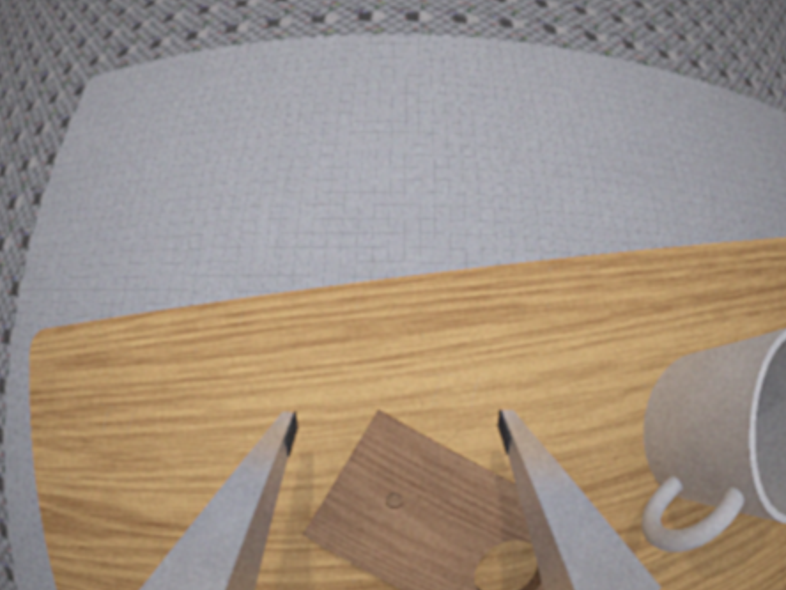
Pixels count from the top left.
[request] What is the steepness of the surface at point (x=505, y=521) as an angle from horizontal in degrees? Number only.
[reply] 0
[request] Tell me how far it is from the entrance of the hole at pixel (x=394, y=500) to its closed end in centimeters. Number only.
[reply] 0.4
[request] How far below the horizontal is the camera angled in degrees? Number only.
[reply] 75
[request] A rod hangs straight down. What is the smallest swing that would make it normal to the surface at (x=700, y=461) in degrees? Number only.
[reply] 90
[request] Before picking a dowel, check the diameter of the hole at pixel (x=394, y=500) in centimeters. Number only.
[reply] 0.8
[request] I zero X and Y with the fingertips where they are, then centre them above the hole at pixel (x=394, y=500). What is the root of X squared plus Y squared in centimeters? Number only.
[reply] 3.9
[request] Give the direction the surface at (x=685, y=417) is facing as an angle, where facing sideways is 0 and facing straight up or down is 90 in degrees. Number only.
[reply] 0
